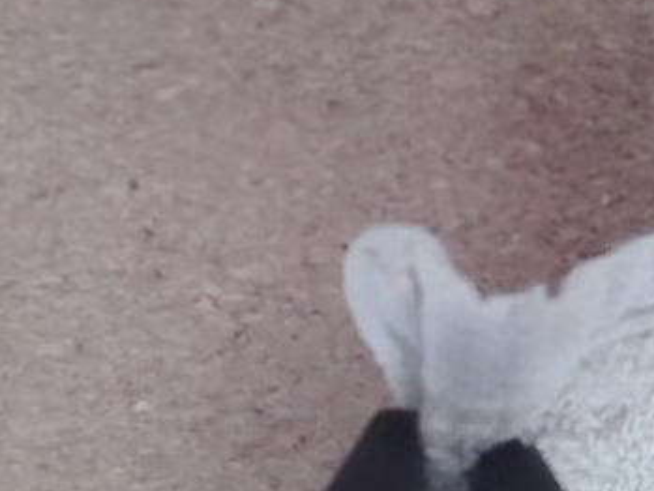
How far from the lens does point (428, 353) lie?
11.6 cm

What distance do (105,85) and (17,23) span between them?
13 millimetres

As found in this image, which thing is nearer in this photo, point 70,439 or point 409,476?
point 409,476

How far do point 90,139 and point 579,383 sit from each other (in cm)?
6.3

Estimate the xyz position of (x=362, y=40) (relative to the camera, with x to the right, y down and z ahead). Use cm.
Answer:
(0.3, -2.1, 10.5)

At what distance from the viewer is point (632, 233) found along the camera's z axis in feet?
0.368

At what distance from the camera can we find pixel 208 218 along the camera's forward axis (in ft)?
0.368

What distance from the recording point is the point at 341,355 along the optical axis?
0.117 m

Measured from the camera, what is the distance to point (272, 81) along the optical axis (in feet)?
0.350

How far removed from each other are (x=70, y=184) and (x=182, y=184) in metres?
0.013

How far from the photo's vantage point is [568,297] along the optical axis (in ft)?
0.381

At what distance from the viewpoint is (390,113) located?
0.352 feet

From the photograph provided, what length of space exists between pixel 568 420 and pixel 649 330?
1.4cm

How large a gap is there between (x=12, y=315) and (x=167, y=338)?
20 millimetres

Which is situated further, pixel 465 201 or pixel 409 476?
pixel 465 201

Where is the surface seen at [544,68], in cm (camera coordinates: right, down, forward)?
(2.2, -1.8, 10.5)

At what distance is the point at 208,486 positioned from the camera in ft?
0.406

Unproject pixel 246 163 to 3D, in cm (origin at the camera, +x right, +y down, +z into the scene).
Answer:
(-0.9, -0.9, 11.0)

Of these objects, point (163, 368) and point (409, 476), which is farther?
point (163, 368)

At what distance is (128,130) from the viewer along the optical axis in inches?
4.31
